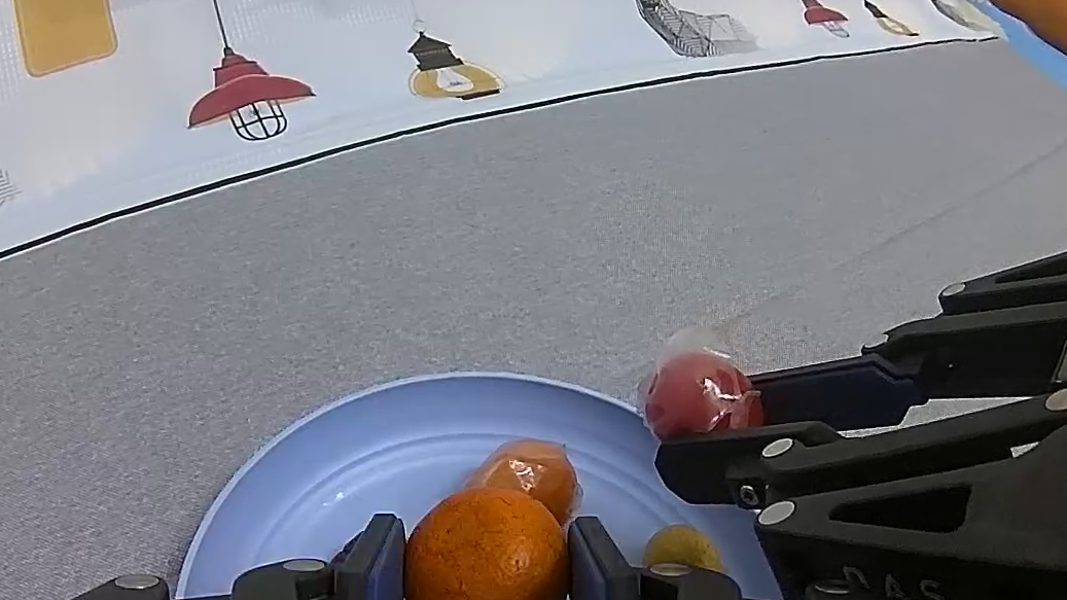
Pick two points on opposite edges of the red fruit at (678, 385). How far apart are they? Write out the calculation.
Real span: about 3.0 cm
Opposite edges: (640, 391), (747, 376)
Apparent span = sqrt((747 - 640)^2 + (391 - 376)^2) = 108 px
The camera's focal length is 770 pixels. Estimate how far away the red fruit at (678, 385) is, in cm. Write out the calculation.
Distance = focal length * real span / apparent span = 770 * 3.0 / 108 = 21.4 cm
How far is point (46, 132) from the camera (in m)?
0.389
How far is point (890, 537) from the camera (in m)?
0.103
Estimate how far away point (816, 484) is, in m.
0.137
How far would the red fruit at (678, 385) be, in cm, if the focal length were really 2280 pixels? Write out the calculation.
Distance = focal length * real span / apparent span = 2280 * 3.0 / 108 = 63.3 cm
